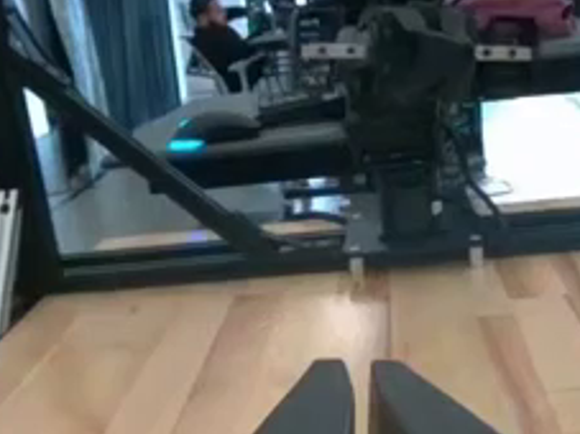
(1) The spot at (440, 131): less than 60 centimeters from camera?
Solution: nope
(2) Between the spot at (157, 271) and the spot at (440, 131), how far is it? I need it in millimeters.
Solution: 293 millimeters
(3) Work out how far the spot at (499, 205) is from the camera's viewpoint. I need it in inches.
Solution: 33 inches
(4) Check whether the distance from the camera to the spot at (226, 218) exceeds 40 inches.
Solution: nope
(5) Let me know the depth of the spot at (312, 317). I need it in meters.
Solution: 0.67 meters
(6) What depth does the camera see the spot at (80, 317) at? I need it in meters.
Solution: 0.73 meters
